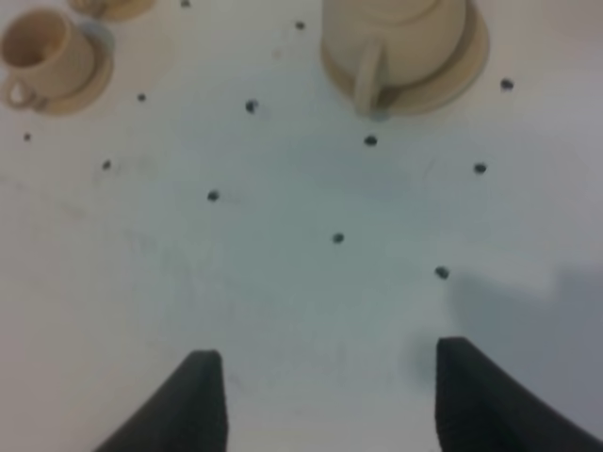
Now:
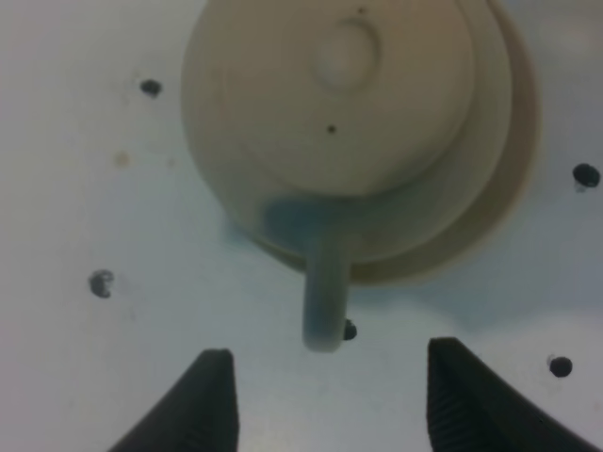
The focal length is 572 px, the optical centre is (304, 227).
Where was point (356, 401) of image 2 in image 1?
[369, 173]
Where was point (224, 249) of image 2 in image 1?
[318, 95]
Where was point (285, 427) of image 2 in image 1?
[329, 181]
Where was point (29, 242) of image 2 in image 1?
[221, 81]
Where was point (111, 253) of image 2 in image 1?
[260, 91]
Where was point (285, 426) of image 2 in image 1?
[330, 180]
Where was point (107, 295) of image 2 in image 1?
[254, 112]
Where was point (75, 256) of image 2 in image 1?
[242, 90]
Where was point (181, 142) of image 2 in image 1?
[308, 46]
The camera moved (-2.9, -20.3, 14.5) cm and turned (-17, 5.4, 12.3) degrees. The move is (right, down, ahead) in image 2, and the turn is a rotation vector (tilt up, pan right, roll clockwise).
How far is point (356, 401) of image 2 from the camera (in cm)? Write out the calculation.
In image 1: (369, 173)
Lens distortion: small
With the camera's turn undone = (369, 173) rotated by (17, -5.4, -12.3) degrees = (285, -15)
Shift in y = -15 - 401 = -416 px
Pixels from centre = -15 - 227 = -242 px
Depth = (focal length * move down - pixels from centre * move ahead) / shift = (572 * (-20.3) - (-242) * 14.5) / (-416) = (-11611.6 - (-3509)) / (-416) = -8102.6 / (-416) = 19.5 cm
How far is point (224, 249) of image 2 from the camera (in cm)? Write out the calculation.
In image 1: (318, 95)
Lens distortion: small
With the camera's turn undone = (318, 95) rotated by (17, -5.4, -12.3) degrees = (210, -97)
Shift in y = -97 - 249 = -346 px
Pixels from centre = -97 - 227 = -324 px
Depth = (focal length * move down - pixels from centre * move ahead) / shift = (572 * (-20.3) - (-324) * 14.5) / (-346) = (-11611.6 - (-4698)) / (-346) = -6913.6 / (-346) = 20.0 cm
